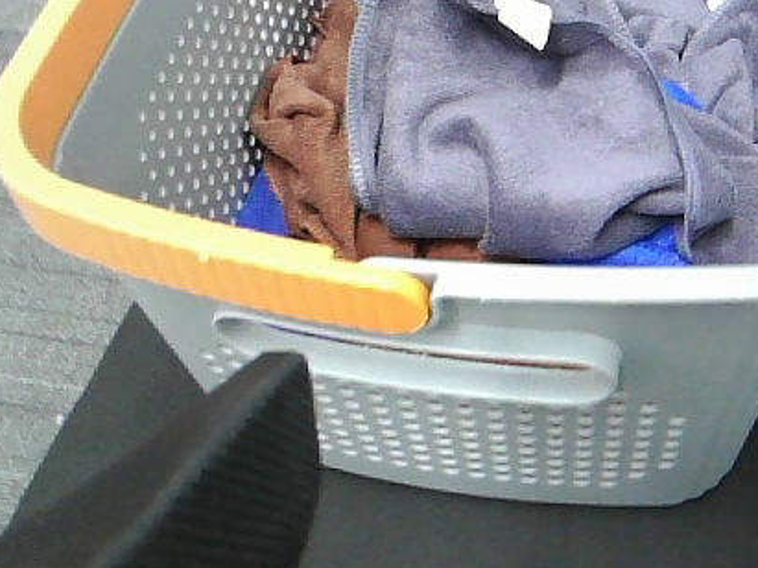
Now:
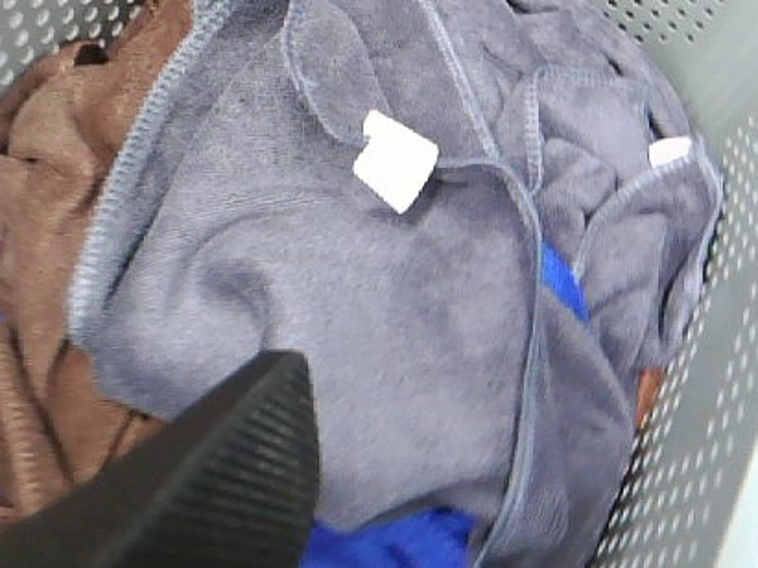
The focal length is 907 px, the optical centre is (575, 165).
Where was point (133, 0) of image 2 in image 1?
[310, 31]
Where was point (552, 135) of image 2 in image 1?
[630, 16]
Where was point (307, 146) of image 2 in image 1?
[462, 56]
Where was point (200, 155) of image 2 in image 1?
[397, 69]
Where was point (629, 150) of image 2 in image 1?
[692, 9]
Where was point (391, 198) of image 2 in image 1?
[532, 37]
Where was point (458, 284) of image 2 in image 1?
[601, 104]
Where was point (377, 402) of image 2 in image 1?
[575, 169]
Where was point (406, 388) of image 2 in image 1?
[591, 161]
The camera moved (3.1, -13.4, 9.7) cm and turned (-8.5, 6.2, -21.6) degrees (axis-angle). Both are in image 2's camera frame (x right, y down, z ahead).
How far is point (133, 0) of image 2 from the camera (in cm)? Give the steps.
Same point in image 1: (310, 31)
Lens distortion: small
Without the rotation = (310, 31) rotated by (8.5, -6.2, 21.6) degrees = (289, -231)
Disparity in y = -231 − 0 = -231 px
Pixels from centre = -231 − 165 = -396 px
Depth = (focal length × move down − pixels from centre × move ahead) / disparity = (907 × (-13.4) − (-396) × 9.7) / (-231) = (-12153.8 − (-3841.2)) / (-231) = -8312.6 / (-231) = 36.0 cm
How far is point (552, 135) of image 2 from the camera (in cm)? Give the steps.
Same point in image 1: (630, 16)
Lens distortion: small
Without the rotation = (630, 16) rotated by (8.5, -6.2, 21.6) degrees = (612, -109)
Disparity in y = -109 − 135 = -244 px
Pixels from centre = -109 − 165 = -274 px
Depth = (focal length × move down − pixels from centre × move ahead) / disparity = (907 × (-13.4) − (-274) × 9.7) / (-244) = (-12153.8 − (-2657.8)) / (-244) = -9496 / (-244) = 38.9 cm
